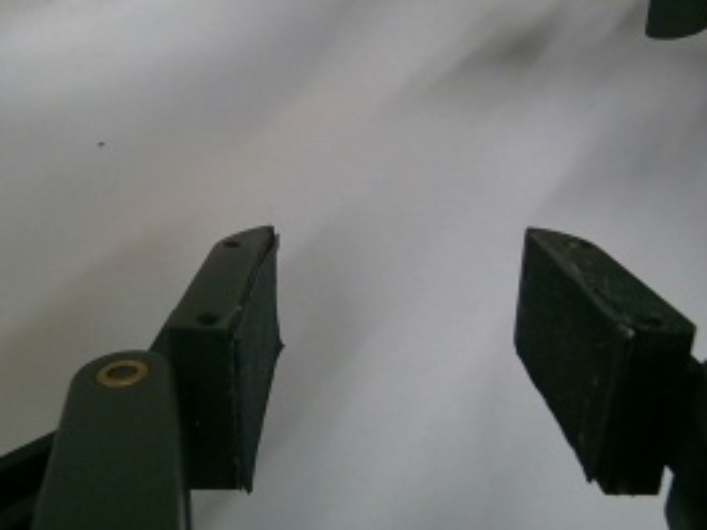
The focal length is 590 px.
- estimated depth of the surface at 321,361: 143 mm
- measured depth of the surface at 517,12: 224 mm
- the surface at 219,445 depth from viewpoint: 74 mm
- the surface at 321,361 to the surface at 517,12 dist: 162 mm
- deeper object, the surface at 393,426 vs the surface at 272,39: The surface at 272,39
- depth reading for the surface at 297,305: 148 mm
